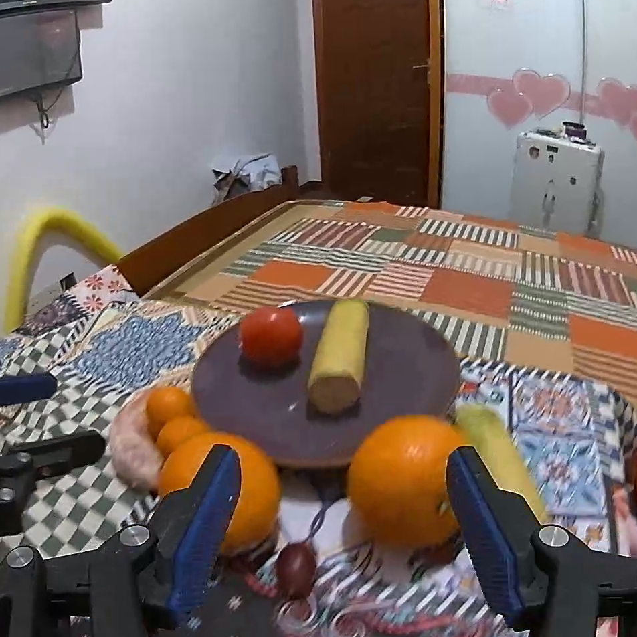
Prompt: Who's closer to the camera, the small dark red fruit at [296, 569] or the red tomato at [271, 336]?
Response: The small dark red fruit is in front.

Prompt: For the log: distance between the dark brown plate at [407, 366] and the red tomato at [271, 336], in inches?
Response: About 4.1 in apart.

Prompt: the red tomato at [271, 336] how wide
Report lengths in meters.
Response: Somewhere near 0.047 m.

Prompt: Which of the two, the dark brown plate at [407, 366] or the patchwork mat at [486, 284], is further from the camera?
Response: The patchwork mat.

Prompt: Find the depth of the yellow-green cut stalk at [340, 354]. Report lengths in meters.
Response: Close to 0.275 m.

